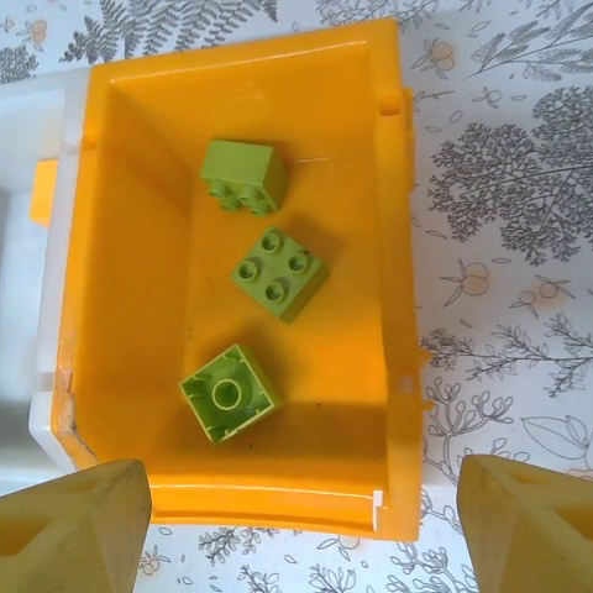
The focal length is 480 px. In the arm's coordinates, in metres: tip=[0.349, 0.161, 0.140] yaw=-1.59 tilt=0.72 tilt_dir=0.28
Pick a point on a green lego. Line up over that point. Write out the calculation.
Green lego: pixel (246, 176)
Where the gripper would land: (371, 444)
Error right in the picture ≈ -0.045 m
Error up in the picture ≈ 0.115 m
Picture right, in the arm's axes = (cos(yaw), sin(yaw)) = (cos(-1.59), sin(-1.59)) = (-0.019, -1.000)
Picture up, in the arm's axes = (-sin(yaw), cos(yaw)) = (1.000, -0.019)
Move = error right × picture right + error up × picture up = -0.045 × (-0.019, -1.000) + 0.115 × (1.000, -0.019) = (0.116, 0.043) m
Target = tip + move = (0.349, 0.161) + (0.116, 0.043) = (0.465, 0.204) m
Distance to move = √(0.116² + 0.043²) = 0.124 m
Lined up to begin with (within 0.02 m)? 0.124 ≥ 0.02, so no
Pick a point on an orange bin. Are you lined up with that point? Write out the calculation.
Orange bin: pixel (152, 303)
Where the gripper would land: (371, 444)
Error right in the picture ≈ -0.086 m
Error up in the picture ≈ 0.060 m
Picture right, in the arm's axes = (cos(yaw), sin(yaw)) = (cos(-1.59), sin(-1.59)) = (-0.019, -1.000)
Picture up, in the arm's axes = (-sin(yaw), cos(yaw)) = (1.000, -0.019)
Move = error right × picture right + error up × picture up = -0.086 × (-0.019, -1.000) + 0.060 × (1.000, -0.019) = (0.062, 0.085) m
Target = tip + move = (0.349, 0.161) + (0.062, 0.085) = (0.411, 0.246) m
Distance to move = √(0.062² + 0.085²) = 0.105 m
Lined up (within 0.02 m)? 0.105 ≥ 0.02, so no
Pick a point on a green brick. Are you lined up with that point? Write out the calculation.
Green brick: pixel (229, 394)
Where the gripper would land: (371, 444)
Error right in the picture ≈ -0.058 m
Error up in the picture ≈ 0.022 m
Picture right, in the arm's axes = (cos(yaw), sin(yaw)) = (cos(-1.59), sin(-1.59)) = (-0.019, -1.000)
Picture up, in the arm's axes = (-sin(yaw), cos(yaw)) = (1.000, -0.019)
Move = error right × picture right + error up × picture up = -0.058 × (-0.019, -1.000) + 0.022 × (1.000, -0.019) = (0.023, 0.058) m
Target = tip + move = (0.349, 0.161) + (0.023, 0.058) = (0.372, 0.219) m
Distance to move = √(0.023² + 0.058²) = 0.062 m
Lined up (within 0.02 m)? 0.062 ≥ 0.02, so no
